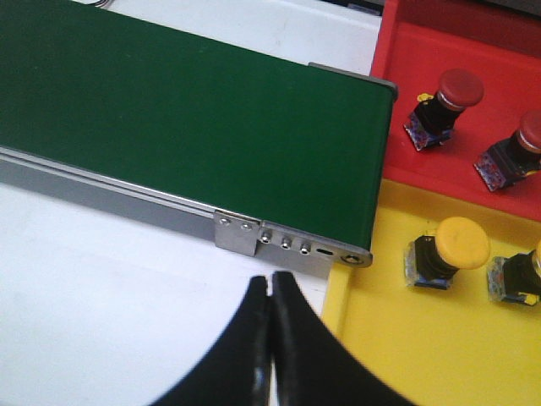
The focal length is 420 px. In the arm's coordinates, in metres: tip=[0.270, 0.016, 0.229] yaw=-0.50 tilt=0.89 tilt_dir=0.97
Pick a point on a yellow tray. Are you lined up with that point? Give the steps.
Yellow tray: at (423, 347)
Going straight down, the gripper lands at: (244, 388)
Offset right in the picture ≈ 0.137 m
Offset up in the picture ≈ 0.028 m
Picture right, in the arm's axes = (cos(yaw), sin(yaw)) = (cos(-0.50), sin(-0.50)) = (0.878, -0.479)
Picture up, in the arm's axes = (-sin(yaw), cos(yaw)) = (0.479, 0.878)
Move = offset right × picture right + offset up × picture up = 0.137 × (0.878, -0.479) + 0.028 × (0.479, 0.878) = (0.134, -0.041) m
Target = tip + move = (0.270, 0.016) + (0.134, -0.041) = (0.404, -0.025) m
Length of the move = √(0.134² + (-0.041)²) = 0.140 m
Lined up (within 0.02 m)? 0.140 ≥ 0.02, so no
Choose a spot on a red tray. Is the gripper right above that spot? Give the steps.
Red tray: at (505, 95)
Going straight down, the gripper lands at: (244, 388)
Offset right in the picture ≈ 0.277 m
Offset up in the picture ≈ 0.284 m
Picture right, in the arm's axes = (cos(yaw), sin(yaw)) = (cos(-0.50), sin(-0.50)) = (0.878, -0.479)
Picture up, in the arm's axes = (-sin(yaw), cos(yaw)) = (0.479, 0.878)
Move = offset right × picture right + offset up × picture up = 0.277 × (0.878, -0.479) + 0.284 × (0.479, 0.878) = (0.379, 0.117) m
Target = tip + move = (0.270, 0.016) + (0.379, 0.117) = (0.649, 0.133) m
Length of the move = √(0.379² + 0.117²) = 0.397 m
Lined up (within 0.02 m)? 0.397 ≥ 0.02, so no
